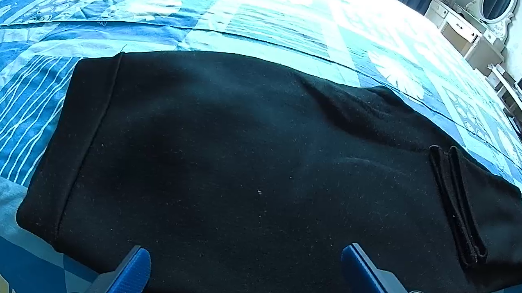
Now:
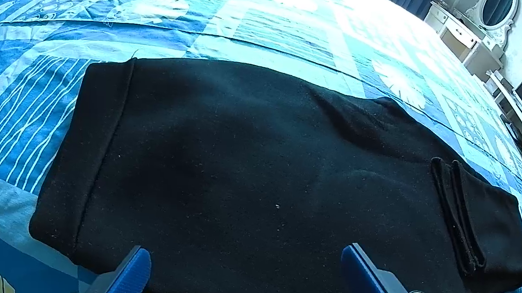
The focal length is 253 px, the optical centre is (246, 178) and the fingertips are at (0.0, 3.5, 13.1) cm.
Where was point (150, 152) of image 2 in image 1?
[132, 141]
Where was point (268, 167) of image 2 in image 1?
[250, 153]
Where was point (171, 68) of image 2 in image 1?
[156, 60]
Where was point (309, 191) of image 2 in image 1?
[294, 177]
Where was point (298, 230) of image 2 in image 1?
[281, 217]
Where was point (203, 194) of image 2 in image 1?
[183, 182]
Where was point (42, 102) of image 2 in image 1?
[36, 99]
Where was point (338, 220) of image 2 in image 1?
[325, 207]
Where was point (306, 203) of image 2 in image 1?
[290, 189]
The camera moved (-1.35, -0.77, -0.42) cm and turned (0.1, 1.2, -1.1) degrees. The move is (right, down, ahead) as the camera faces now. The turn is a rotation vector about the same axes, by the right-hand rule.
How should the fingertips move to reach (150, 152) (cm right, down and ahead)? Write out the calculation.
In image 1: (132, 141)
Lens distortion: too large to triangulate
Estimated depth ≈ 14.3 cm
Right of the camera ≈ -5.7 cm
Down from the camera ≈ -1.6 cm
From the fingertips = (right, down, depth) - fingertips = (-5.7, -1.6, 14.3) - (0.0, 3.5, 13.1) = (-5.7, -5.1, 1.2) cm
Between the fingers? no
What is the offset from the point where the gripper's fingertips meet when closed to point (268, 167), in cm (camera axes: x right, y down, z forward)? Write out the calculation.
In image 1: (250, 153)
Lens distortion: small
With the camera's turn undone = (250, 153) rotated by (-0.1, -1.2, 1.1) degrees = (245, 153)
Shift in x = 245 - 268 = -23 px
Pixels from centre = 245 - 246 = -1 px
Depth = (focal length * move right - pixels from centre * move ahead) / shift = (253 * (-1.35) - (-1) * (-0.42)) / (-23) = (-341.55 - 0.42) / (-23) = -341.97 / (-23) = 14.9 cm
Right of the camera = (x - centre x) * depth / focal length = (268 - 246) * 14.9 / 253 = 1.3 cm
Down from the camera = (y - centre y) * depth / focal length = (167 - 178) * 14.9 / 253 = -0.6 cm
From the fingertips = (right, down, depth) - fingertips = (1.3, -0.6, 14.9) - (0.0, 3.5, 13.1) = (1.3, -4.1, 1.8) cm
Between the fingers? no
